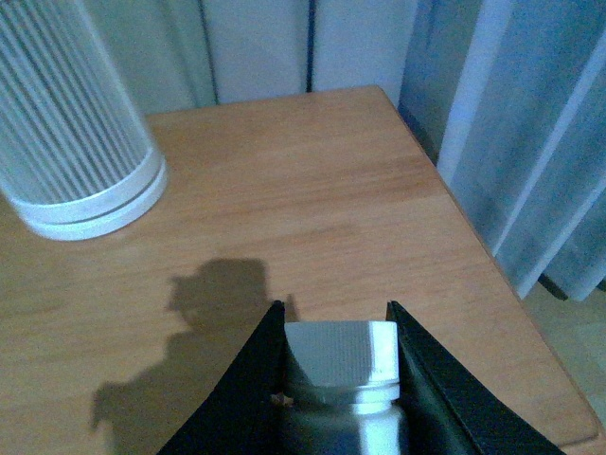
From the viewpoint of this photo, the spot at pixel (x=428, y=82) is 17.1 inches away.
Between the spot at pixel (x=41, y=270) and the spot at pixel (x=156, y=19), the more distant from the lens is the spot at pixel (x=156, y=19).
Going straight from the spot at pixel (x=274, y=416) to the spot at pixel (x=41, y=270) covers 11.1 inches.
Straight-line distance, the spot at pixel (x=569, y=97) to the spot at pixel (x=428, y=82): 5.9 inches.
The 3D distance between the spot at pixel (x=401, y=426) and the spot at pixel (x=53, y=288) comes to 11.0 inches.
